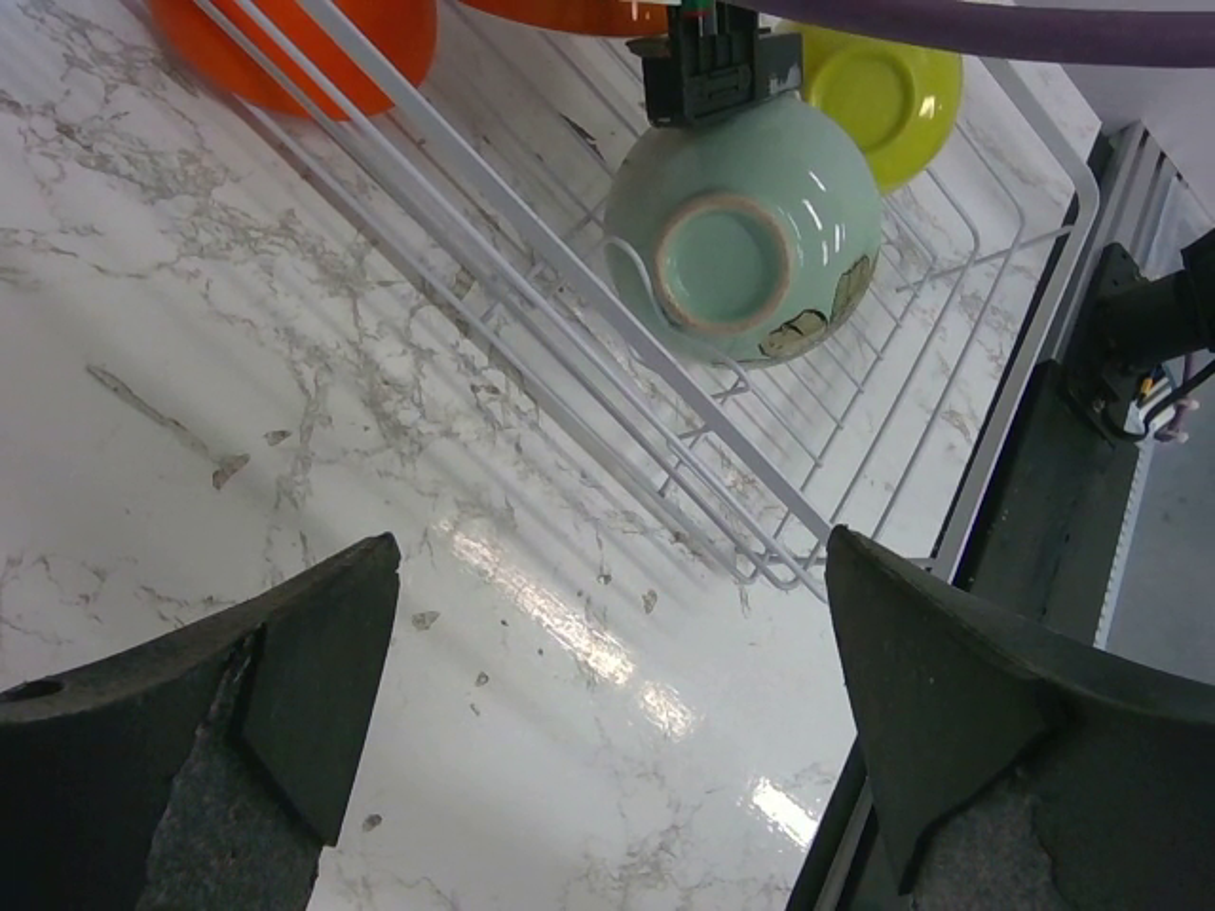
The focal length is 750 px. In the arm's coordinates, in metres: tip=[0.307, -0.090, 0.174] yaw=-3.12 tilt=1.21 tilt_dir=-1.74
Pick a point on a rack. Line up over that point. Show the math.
Rack: pixel (849, 403)
Spot straight below the gripper: (429, 615)
Gap right in the picture: about 0.241 m
Gap up in the picture: about 0.131 m
Picture right, in the arm's axes = (cos(yaw), sin(yaw)) = (cos(-3.12), sin(-3.12)) = (-1.000, -0.022)
Picture up, in the arm's axes = (-sin(yaw), cos(yaw)) = (0.022, -1.000)
Move = gap right * picture right + gap up * picture up = 0.241 * (-1.000, -0.022) + 0.131 * (0.022, -1.000) = (-0.238, -0.136) m
Target = tip + move = (0.307, -0.090) + (-0.238, -0.136) = (0.069, -0.226) m
Length of the move = sqrt((-0.238)^2 + (-0.136)^2) = 0.274 m
Lined up before moving (within 0.02 m)? 0.274 >= 0.02, so no
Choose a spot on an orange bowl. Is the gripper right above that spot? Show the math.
Orange bowl: pixel (192, 29)
Spot straight below the gripper: (429, 615)
Gap right in the picture: about -0.110 m
Gap up in the picture: about 0.207 m
Picture right, in the arm's axes = (cos(yaw), sin(yaw)) = (cos(-3.12), sin(-3.12)) = (-1.000, -0.022)
Picture up, in the arm's axes = (-sin(yaw), cos(yaw)) = (0.022, -1.000)
Move = gap right * picture right + gap up * picture up = -0.110 * (-1.000, -0.022) + 0.207 * (0.022, -1.000) = (0.115, -0.205) m
Target = tip + move = (0.307, -0.090) + (0.115, -0.205) = (0.422, -0.295) m
Length of the move = sqrt(0.115^2 + (-0.205)^2) = 0.235 m
Lined up (within 0.02 m)? 0.235 >= 0.02, so no
